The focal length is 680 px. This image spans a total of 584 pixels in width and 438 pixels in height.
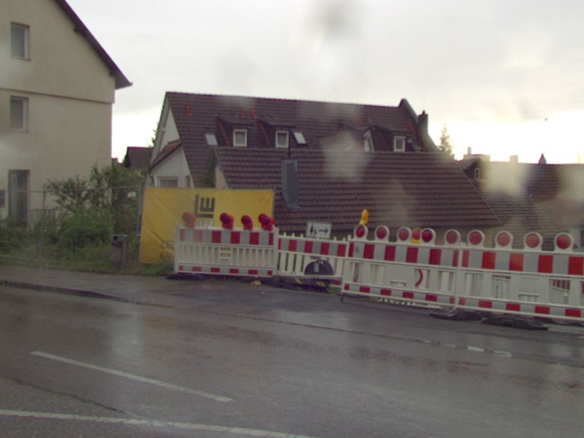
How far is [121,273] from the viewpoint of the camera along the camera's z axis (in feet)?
49.9

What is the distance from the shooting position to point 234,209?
14.9 m

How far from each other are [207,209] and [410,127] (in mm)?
36245

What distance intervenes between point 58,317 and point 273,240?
57.3 feet

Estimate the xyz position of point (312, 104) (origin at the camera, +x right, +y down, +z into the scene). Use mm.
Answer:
(1430, -7766, 47209)

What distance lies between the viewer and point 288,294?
12.0 m

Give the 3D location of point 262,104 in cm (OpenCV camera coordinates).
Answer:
(-198, -739, 4505)

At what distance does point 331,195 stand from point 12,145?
1280 centimetres

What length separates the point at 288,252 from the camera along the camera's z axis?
46.5 ft

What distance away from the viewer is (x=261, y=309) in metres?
10.8

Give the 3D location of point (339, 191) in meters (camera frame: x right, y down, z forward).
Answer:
(1.83, -1.03, 26.13)

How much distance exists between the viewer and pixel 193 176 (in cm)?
3821

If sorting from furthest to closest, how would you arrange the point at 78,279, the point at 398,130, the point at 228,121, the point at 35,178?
1. the point at 398,130
2. the point at 228,121
3. the point at 35,178
4. the point at 78,279

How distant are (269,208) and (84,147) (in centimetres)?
1709

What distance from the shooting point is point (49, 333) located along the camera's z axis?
91.0 ft

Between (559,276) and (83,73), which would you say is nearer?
(559,276)

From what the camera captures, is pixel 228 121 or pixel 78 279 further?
pixel 228 121

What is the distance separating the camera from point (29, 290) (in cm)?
1363

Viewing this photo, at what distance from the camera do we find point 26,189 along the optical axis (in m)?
27.2

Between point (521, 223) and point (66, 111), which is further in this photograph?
point (521, 223)

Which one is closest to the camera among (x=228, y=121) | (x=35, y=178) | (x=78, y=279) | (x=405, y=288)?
(x=405, y=288)

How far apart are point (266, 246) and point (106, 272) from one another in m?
4.39

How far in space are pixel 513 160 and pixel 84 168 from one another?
39.5m
